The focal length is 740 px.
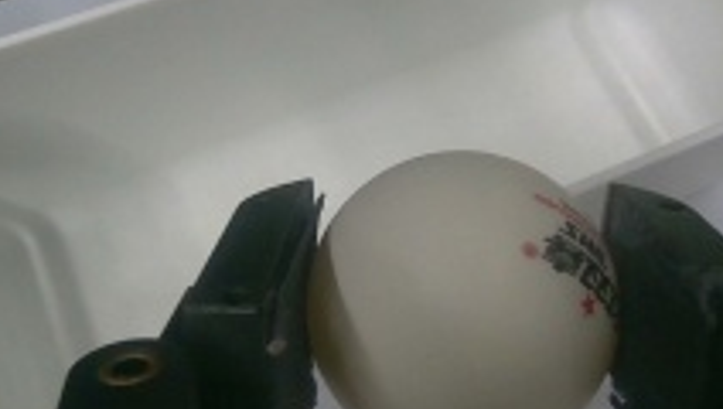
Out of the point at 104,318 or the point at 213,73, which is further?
the point at 104,318

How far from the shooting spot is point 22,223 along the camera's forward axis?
0.256 m

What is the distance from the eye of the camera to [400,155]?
27.9 cm

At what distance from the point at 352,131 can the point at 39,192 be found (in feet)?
0.365

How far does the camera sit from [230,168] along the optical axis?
0.900 feet

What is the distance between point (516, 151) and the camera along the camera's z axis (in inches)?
10.97

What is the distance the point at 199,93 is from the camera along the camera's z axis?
9.46 inches

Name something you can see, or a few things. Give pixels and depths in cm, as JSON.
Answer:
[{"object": "white plastic bin", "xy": [346, 52], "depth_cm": 25.6}]

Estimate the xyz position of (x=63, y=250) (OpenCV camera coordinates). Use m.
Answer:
(-0.104, 0.016, 0.262)

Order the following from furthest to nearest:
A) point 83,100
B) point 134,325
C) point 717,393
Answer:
point 134,325 > point 83,100 > point 717,393

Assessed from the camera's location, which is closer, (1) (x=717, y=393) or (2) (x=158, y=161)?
(1) (x=717, y=393)

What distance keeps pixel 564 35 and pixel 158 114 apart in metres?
0.162

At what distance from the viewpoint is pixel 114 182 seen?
263 mm

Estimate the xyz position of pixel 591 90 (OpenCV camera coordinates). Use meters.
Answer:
(0.091, -0.045, 0.288)

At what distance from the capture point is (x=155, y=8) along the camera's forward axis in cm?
19.5

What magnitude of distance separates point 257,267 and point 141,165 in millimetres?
194

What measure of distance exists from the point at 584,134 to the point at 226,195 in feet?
0.449

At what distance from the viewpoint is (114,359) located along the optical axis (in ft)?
0.232
